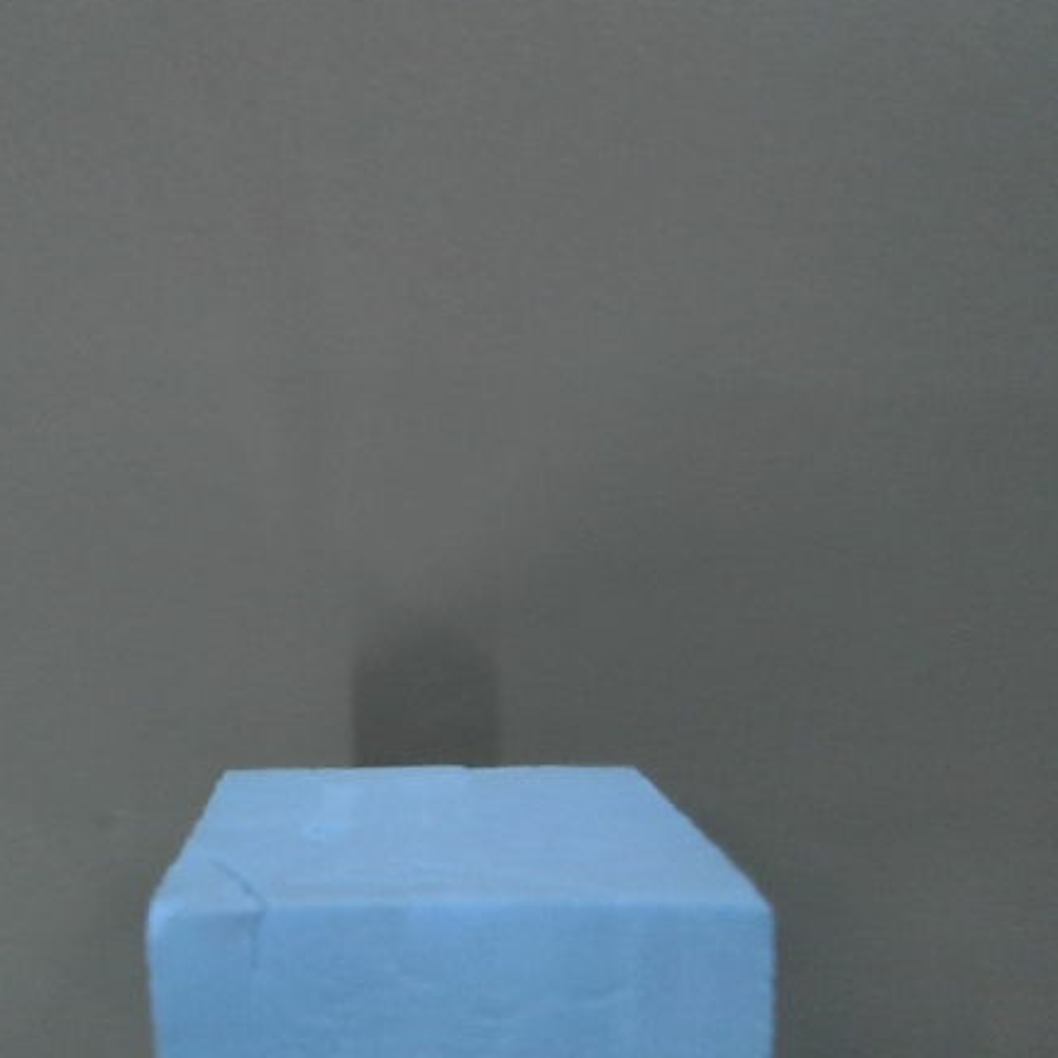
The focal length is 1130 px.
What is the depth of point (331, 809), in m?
0.14
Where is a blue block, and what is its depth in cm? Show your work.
Position in the image: (345, 912)
Endpoints: (150, 912), (770, 912)
Span in pixels = 770 − 150 = 620 px
Physical span ≈ 6.1 cm
Depth = focal length × physical span / span in pixels = 1130 × 6.1 / 620 = 11.1 cm
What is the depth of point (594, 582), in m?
0.20
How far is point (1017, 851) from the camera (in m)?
0.20
